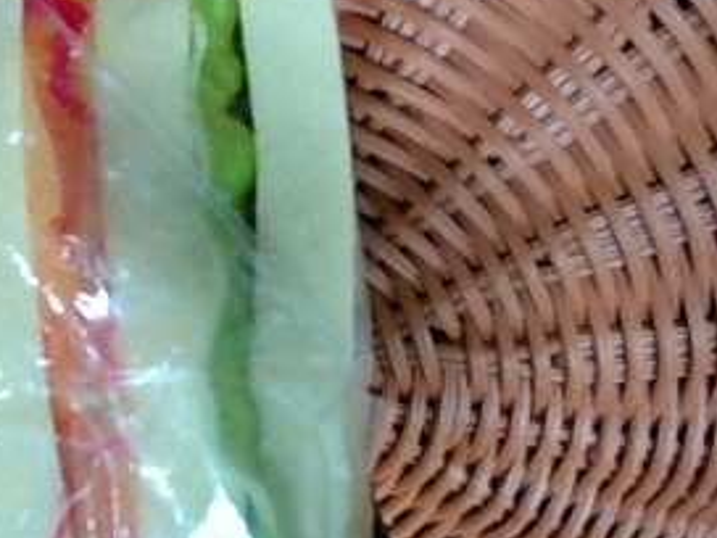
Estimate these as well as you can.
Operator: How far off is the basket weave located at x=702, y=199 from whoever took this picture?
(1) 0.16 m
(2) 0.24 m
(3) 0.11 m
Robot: 1
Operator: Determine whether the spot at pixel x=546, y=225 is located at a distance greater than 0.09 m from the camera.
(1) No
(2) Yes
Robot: 2
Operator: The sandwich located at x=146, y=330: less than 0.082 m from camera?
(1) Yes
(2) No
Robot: 2
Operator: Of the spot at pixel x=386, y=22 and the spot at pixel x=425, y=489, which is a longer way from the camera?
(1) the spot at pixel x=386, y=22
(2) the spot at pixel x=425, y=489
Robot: 2
